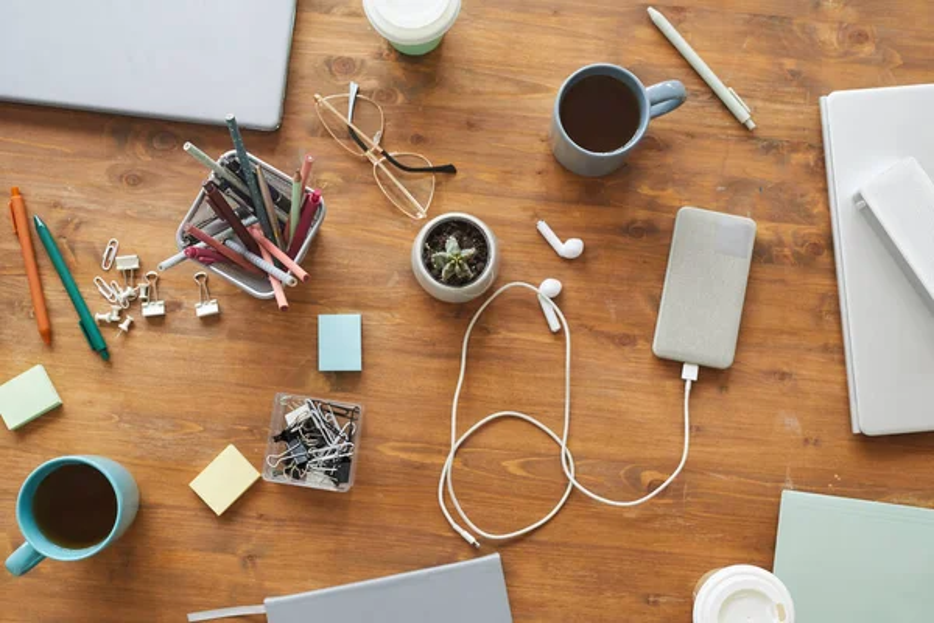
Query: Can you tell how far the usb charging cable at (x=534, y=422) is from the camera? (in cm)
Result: About 100.9 centimeters from the camera.
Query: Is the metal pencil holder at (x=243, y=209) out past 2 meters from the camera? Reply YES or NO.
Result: NO.
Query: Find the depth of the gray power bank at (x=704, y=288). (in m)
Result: Depth: 1.012 meters.
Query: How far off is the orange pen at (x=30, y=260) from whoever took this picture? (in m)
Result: 1.010 meters or so.
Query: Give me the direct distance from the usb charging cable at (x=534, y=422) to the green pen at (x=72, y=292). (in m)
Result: Estimated: 0.417 meters.
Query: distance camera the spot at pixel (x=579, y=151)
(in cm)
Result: 97.1 centimeters, roughly.
